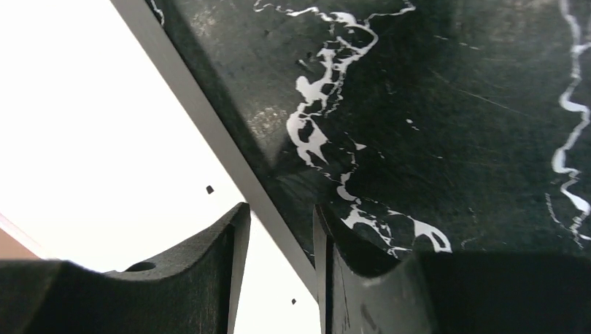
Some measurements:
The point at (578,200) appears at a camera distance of 111 mm.
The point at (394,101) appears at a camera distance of 111 mm.
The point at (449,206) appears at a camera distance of 131 mm.
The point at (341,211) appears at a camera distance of 156 mm.
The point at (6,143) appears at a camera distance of 226 mm.
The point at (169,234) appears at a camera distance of 224 mm.
